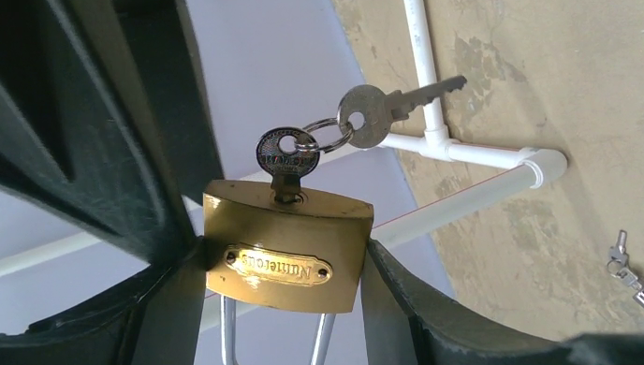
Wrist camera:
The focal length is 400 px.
Depth of the key @ column 285, row 161 from the viewer?
A: 12.9 centimeters
B: 7.9 centimeters
C: 21.2 centimeters
=> A: 12.9 centimeters
Straight-line distance, the brass padlock @ column 286, row 252 to the key @ column 285, row 161?
A: 5.6 centimeters
B: 3.0 centimeters
C: 10.6 centimeters
=> B: 3.0 centimeters
Depth reading at point column 443, row 35?
A: 26.3 centimeters
B: 55.1 centimeters
=> B: 55.1 centimeters
Distance, point column 443, row 35 to point column 76, row 194?
A: 19.5 centimeters
B: 32.6 centimeters
C: 54.6 centimeters
=> C: 54.6 centimeters
How far away from the viewer does the brass padlock @ column 286, row 252 sit?
A: 7.7 centimeters
B: 13.1 centimeters
=> B: 13.1 centimeters
